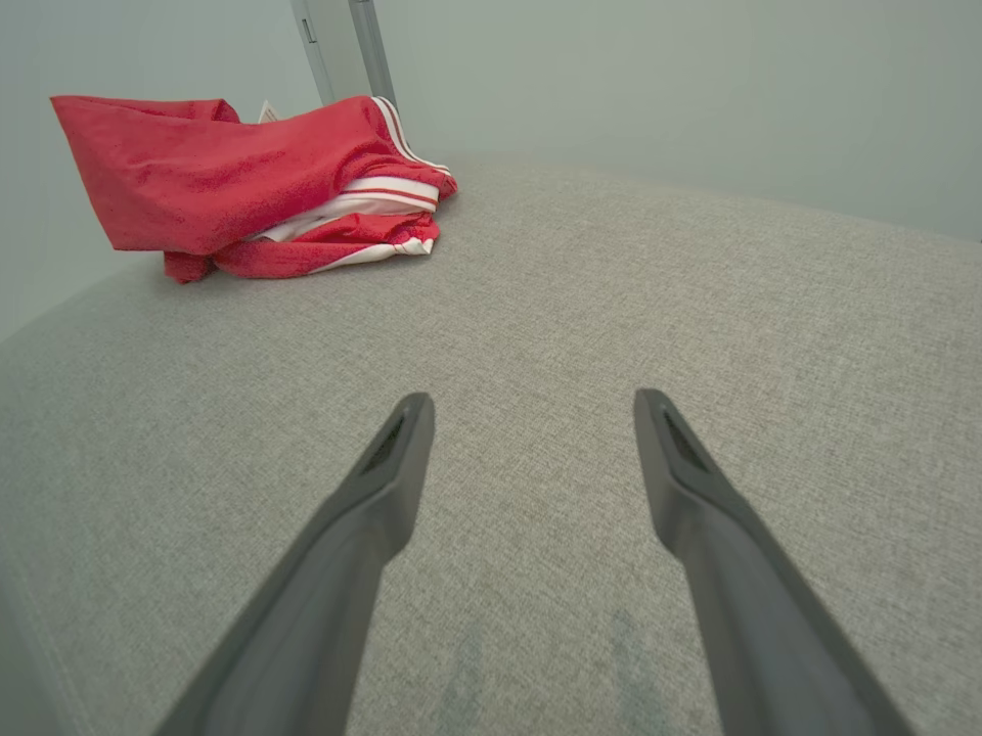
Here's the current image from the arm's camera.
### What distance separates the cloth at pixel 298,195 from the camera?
Roughly 0.335 meters.

